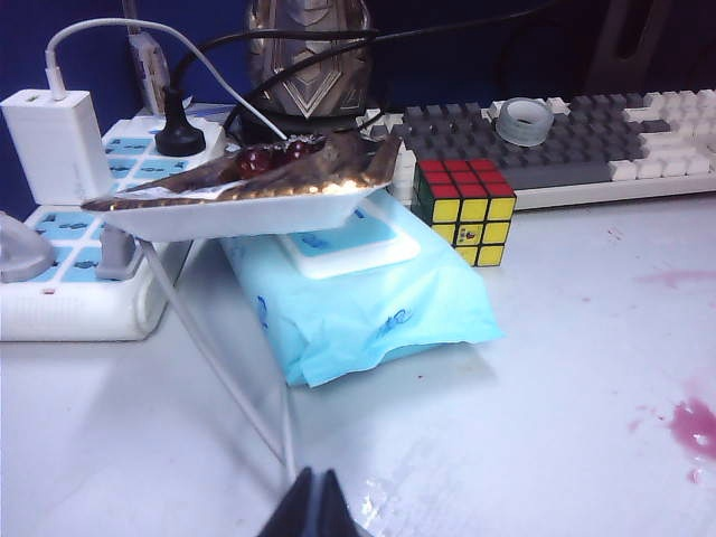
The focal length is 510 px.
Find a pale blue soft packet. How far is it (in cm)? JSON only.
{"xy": [333, 327], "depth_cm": 23.8}
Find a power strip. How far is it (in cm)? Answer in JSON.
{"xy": [65, 304], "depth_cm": 27.2}
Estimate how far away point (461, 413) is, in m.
0.255
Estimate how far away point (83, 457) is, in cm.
23.1
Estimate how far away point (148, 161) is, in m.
0.405
